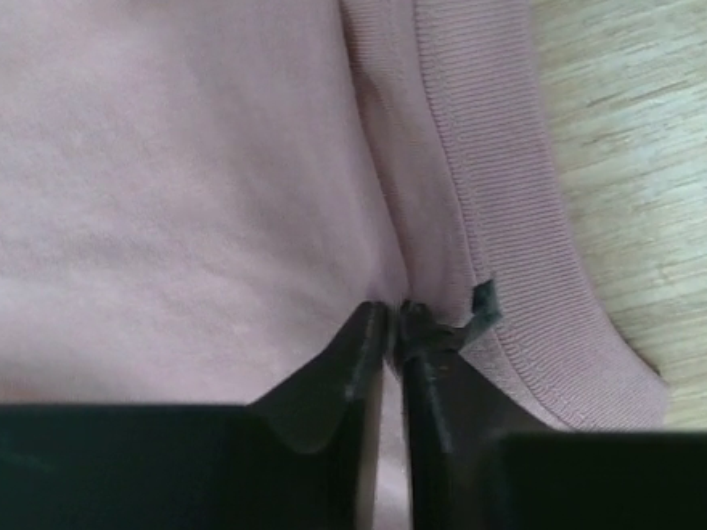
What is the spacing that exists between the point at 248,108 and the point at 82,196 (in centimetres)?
4.7

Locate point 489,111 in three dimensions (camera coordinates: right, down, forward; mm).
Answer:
(28, -32, 129)

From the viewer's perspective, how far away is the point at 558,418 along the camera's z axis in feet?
0.503

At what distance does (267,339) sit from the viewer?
0.532ft

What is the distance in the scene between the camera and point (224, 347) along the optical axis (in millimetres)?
164

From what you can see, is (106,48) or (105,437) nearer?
(105,437)

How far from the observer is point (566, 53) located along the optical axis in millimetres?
123

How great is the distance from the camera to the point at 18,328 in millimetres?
168

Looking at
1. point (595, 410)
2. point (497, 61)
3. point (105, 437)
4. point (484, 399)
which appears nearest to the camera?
point (105, 437)

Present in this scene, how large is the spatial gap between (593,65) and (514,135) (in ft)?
0.069

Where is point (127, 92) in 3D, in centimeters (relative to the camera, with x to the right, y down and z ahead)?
(-4.9, -3.7, 13.8)

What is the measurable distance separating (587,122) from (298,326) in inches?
3.29

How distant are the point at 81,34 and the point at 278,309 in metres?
0.075

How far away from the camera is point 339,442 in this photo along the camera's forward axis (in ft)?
0.240

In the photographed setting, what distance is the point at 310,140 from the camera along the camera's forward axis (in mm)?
139

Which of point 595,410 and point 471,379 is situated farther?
point 595,410

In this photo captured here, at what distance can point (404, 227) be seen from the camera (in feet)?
0.480

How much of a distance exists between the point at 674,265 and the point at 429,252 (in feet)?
0.181

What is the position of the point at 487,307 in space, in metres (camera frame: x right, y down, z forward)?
(0.031, 0.010, 0.146)

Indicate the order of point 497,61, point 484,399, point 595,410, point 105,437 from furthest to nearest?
point 595,410
point 497,61
point 484,399
point 105,437

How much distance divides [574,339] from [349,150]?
0.068m

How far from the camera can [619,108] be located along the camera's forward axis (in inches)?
4.91

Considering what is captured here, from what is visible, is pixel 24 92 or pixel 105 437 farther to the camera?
pixel 24 92
